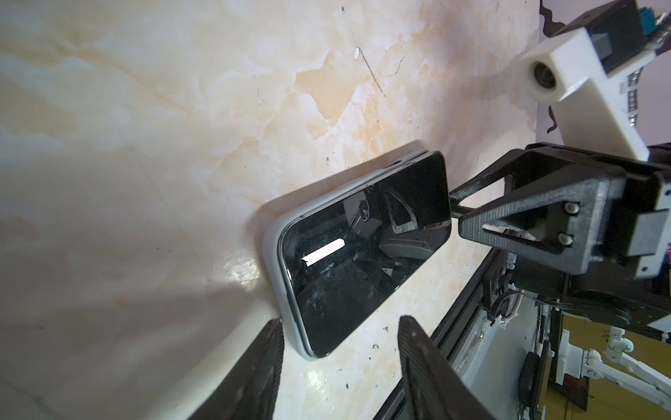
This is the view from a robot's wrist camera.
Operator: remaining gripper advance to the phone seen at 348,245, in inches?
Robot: 1.5
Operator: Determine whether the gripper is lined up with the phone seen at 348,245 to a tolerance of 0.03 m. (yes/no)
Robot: yes
